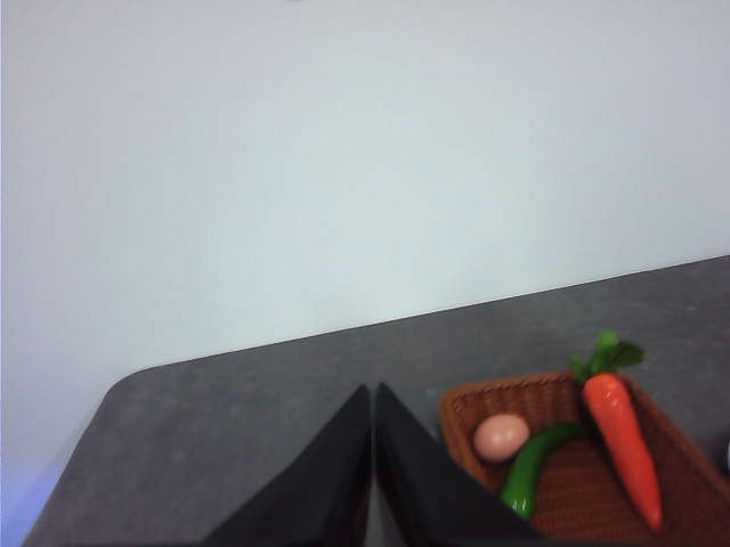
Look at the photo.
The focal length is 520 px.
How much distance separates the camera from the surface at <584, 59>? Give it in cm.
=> 71.6cm
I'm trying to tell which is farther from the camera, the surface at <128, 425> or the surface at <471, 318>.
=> The surface at <471, 318>
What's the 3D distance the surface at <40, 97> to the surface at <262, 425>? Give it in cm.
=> 48.1cm
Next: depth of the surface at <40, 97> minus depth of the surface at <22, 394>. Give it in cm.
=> -12.5cm
